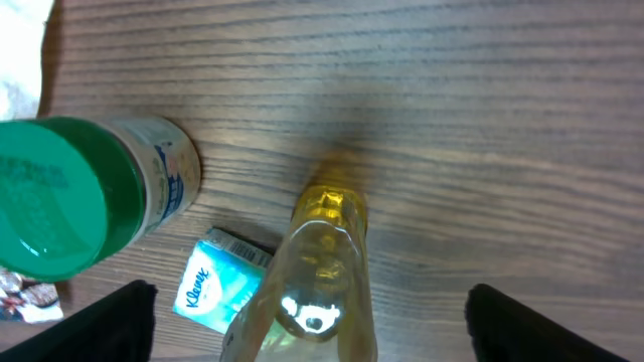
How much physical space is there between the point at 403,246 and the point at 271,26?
0.152 m

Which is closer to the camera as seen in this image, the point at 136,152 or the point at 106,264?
the point at 136,152

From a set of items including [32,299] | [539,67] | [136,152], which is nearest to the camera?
[136,152]

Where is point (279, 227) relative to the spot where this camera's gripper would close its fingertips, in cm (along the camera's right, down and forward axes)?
(-2.5, -0.4, 11.4)

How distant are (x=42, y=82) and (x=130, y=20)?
0.235 feet

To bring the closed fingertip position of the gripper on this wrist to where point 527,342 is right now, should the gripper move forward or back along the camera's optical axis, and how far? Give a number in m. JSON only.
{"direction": "back", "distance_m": 0.026}

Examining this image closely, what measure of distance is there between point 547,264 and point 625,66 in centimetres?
11.6

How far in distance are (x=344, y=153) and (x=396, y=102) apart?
4.2cm

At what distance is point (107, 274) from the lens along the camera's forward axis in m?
0.231

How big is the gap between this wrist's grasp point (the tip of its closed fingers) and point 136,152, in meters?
0.109

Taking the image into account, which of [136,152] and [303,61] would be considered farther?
[303,61]

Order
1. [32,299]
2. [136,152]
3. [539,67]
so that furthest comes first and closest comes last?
[32,299], [539,67], [136,152]

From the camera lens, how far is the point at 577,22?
16.7 cm

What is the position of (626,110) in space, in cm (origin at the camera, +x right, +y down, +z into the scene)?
(16.5, -3.7, 17.4)

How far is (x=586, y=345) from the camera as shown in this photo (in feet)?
0.200

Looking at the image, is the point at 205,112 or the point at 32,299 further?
the point at 32,299

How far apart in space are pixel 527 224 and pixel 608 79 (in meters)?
0.088

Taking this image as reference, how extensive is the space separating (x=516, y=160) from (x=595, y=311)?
11.0 centimetres

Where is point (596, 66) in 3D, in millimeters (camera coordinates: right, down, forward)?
(147, -60, 171)

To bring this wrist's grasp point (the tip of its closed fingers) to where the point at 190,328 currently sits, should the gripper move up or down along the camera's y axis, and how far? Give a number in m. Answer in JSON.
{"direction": "down", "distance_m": 0.072}

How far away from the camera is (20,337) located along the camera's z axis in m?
0.253

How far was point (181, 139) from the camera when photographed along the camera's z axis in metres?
0.188

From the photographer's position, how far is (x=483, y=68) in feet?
0.579

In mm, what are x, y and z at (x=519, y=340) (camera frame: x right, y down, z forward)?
(45, 36, 72)

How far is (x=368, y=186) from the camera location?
0.197m

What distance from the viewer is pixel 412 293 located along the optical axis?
210mm

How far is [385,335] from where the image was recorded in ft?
0.718
